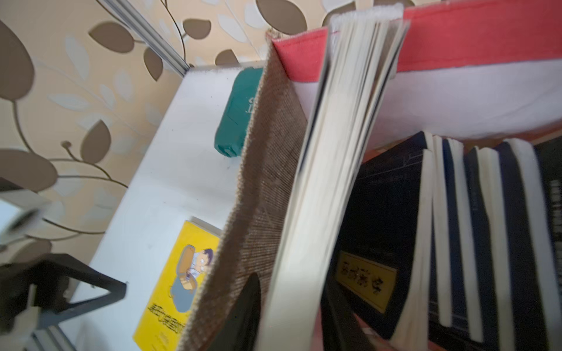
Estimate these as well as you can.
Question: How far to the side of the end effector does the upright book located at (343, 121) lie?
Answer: right: 2.4 centimetres

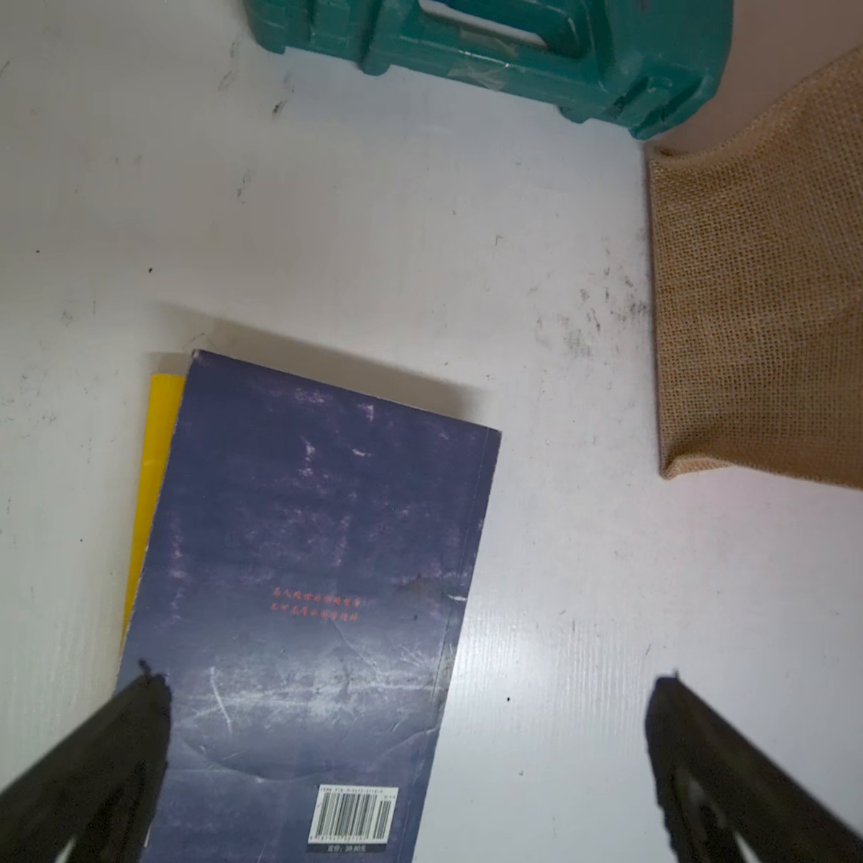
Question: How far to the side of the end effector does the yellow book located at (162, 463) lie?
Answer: left: 10.7 centimetres

